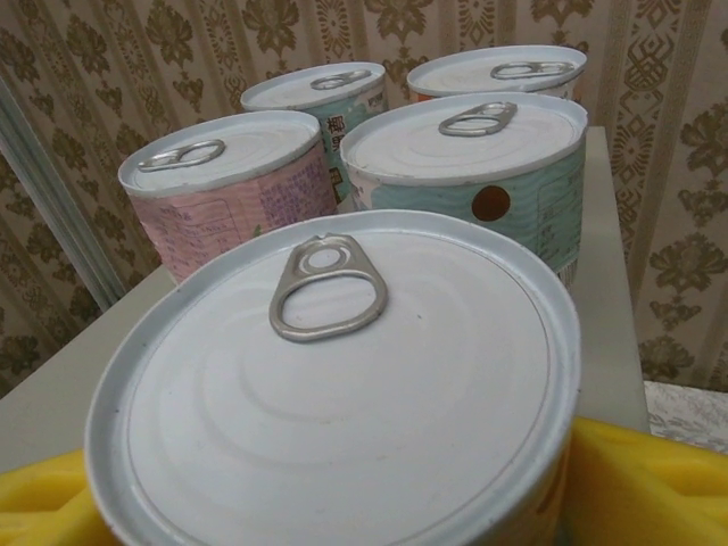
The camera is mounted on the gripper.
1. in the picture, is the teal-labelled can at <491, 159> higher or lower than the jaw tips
higher
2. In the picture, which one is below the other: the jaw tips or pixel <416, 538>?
pixel <416, 538>
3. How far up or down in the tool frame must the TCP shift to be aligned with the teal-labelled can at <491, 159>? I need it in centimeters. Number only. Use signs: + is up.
4.9
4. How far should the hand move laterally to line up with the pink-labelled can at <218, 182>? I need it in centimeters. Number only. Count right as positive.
-4.6
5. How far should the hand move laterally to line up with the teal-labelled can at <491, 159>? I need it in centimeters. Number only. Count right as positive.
3.2
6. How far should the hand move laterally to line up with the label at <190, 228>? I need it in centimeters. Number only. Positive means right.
-5.8
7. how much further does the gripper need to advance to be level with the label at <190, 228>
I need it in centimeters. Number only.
6.7
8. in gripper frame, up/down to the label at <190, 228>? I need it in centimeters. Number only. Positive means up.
2.4
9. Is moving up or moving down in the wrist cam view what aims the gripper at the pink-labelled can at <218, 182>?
up
